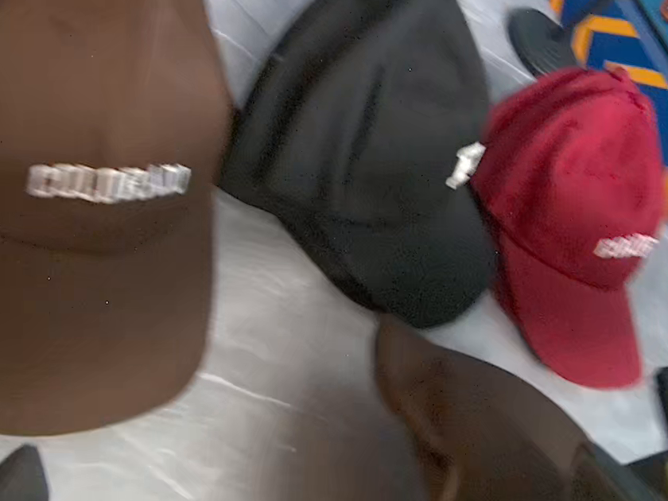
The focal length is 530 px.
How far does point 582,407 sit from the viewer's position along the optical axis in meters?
0.484

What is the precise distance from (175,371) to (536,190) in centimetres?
30.4

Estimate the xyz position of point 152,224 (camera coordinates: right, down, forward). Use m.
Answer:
(-0.098, -0.014, 0.283)

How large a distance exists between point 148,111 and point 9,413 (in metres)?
0.142

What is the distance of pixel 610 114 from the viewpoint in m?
0.429

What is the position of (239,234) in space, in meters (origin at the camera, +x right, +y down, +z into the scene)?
(-0.066, -0.012, 0.369)

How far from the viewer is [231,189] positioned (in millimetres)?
353

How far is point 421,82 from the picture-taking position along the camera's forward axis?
33.3 cm

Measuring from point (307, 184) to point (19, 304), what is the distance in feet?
0.560

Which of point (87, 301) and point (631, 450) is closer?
point (87, 301)

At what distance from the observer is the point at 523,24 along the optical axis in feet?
2.140

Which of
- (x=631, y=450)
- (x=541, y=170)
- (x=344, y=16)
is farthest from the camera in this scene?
(x=631, y=450)

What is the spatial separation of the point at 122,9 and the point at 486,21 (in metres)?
0.522

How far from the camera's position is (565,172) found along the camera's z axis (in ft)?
1.395

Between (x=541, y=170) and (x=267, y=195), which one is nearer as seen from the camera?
(x=267, y=195)

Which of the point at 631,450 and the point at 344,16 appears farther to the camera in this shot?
the point at 631,450

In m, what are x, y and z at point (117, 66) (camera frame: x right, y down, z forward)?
(-0.098, -0.078, 0.229)

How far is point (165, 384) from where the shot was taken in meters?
0.289

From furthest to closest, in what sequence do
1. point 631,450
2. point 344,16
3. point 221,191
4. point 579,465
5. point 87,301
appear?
point 631,450 > point 221,191 > point 344,16 > point 87,301 > point 579,465

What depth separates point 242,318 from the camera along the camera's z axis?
0.352 meters

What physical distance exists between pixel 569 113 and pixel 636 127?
0.173ft

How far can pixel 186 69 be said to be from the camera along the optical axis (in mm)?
263

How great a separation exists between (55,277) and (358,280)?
19.7cm
